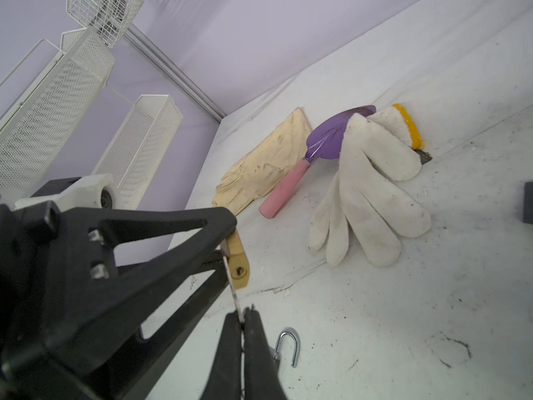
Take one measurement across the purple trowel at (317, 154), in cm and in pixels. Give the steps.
Actual size ≈ 19.4 cm
Endpoints: (267, 217), (354, 108)
Size in pixels = √((354 - 267)² + (217 - 108)²) = 139 px
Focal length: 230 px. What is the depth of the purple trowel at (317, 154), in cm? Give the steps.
Depth = focal length × actual size / size in pixels = 230 × 19.4 / 139 = 32.1 cm
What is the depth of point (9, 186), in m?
0.358
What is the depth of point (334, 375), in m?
0.207
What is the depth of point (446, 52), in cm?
27.3
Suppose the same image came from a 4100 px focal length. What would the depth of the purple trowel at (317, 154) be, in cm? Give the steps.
Depth = focal length × actual size / size in pixels = 4100 × 19.4 / 139 = 572.2 cm
